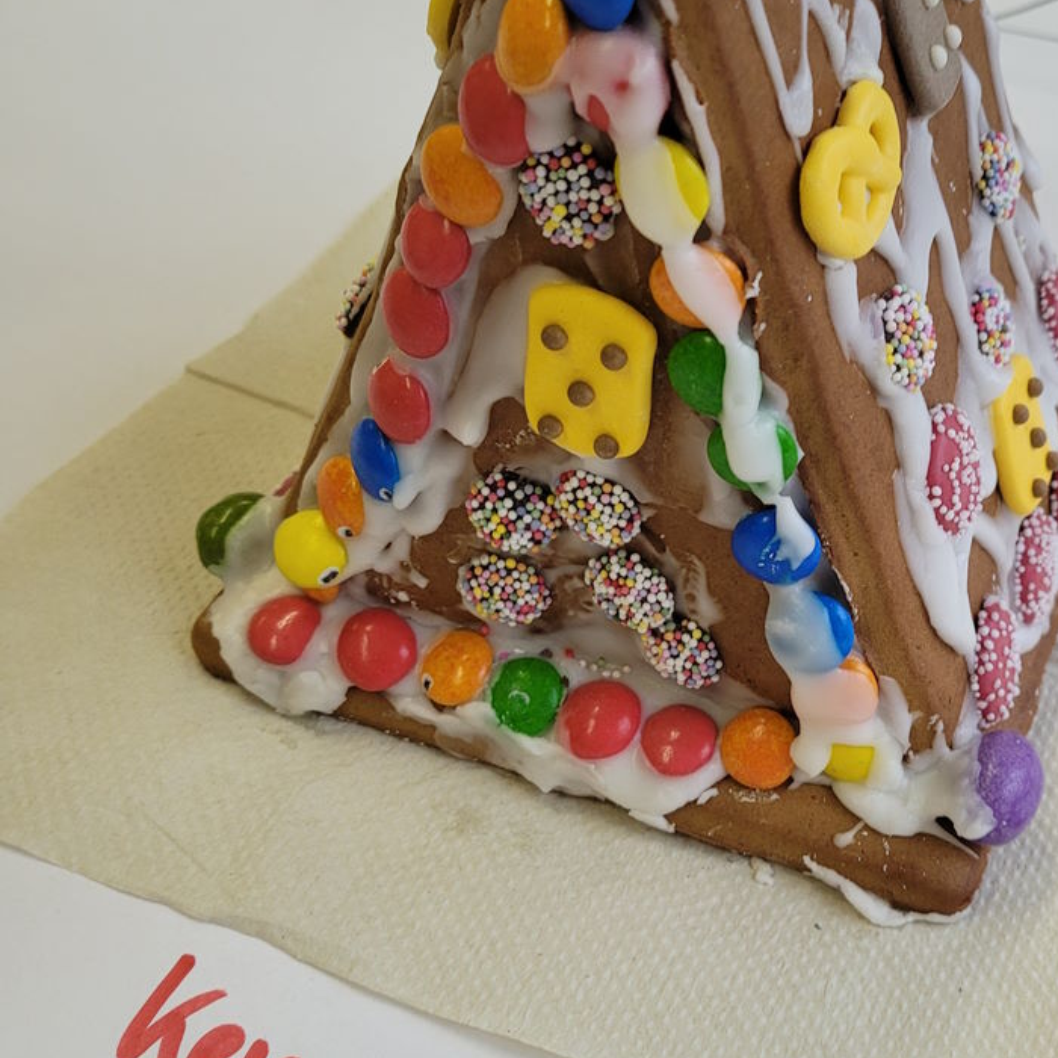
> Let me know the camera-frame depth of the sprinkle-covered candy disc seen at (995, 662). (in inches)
17.7 in
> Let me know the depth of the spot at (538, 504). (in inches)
16.9 in
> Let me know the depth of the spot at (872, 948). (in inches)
17.4 in
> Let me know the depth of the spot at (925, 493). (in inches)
16.8 in
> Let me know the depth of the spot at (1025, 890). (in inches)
17.7 in
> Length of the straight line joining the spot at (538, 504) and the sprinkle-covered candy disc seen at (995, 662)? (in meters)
0.090 m
